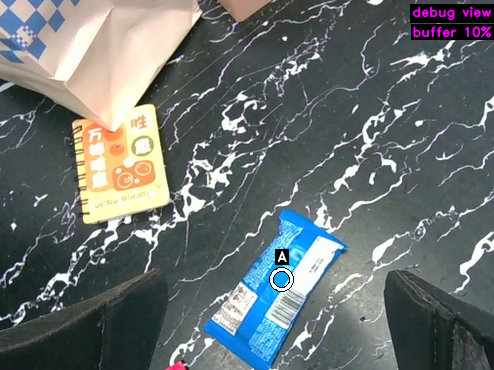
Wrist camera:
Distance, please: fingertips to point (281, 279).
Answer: approximately 0.159 m
